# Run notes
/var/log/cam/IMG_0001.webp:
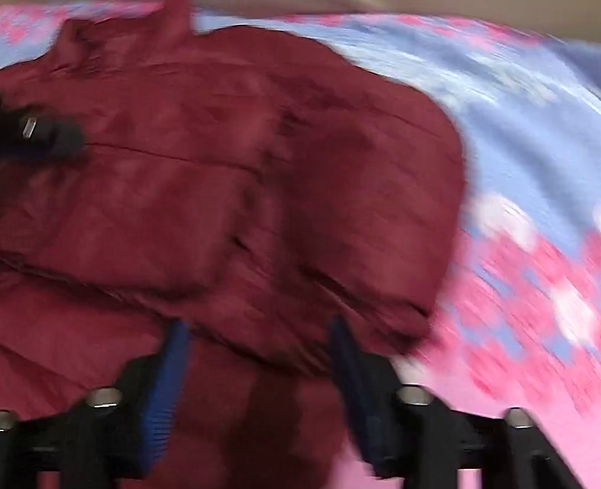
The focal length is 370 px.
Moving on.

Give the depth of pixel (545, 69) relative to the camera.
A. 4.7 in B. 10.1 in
B.
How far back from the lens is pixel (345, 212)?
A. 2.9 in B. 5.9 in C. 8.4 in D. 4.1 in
B.
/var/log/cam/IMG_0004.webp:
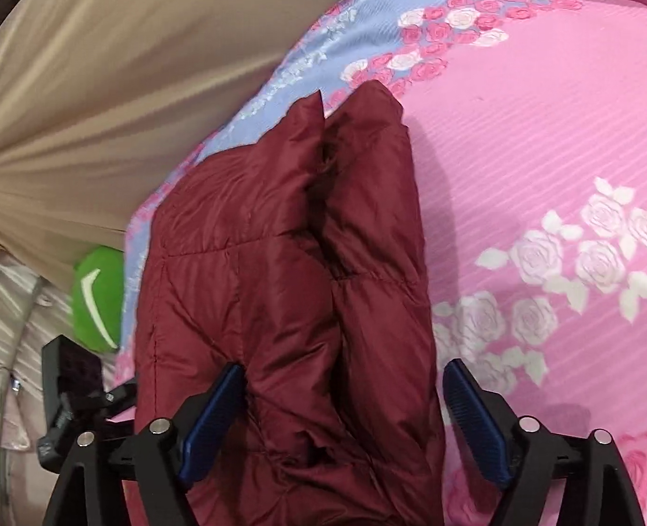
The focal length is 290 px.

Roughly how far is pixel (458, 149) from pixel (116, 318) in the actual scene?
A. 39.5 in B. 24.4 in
A.
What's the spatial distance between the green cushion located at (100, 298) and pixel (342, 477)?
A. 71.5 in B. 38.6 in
B.
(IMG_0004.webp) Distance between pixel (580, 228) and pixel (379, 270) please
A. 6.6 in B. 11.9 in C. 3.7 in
C.
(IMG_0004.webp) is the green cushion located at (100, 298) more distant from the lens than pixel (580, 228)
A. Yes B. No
A.
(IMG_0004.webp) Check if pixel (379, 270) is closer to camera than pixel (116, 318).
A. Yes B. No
A.
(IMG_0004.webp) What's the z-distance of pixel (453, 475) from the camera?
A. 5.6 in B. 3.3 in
B.
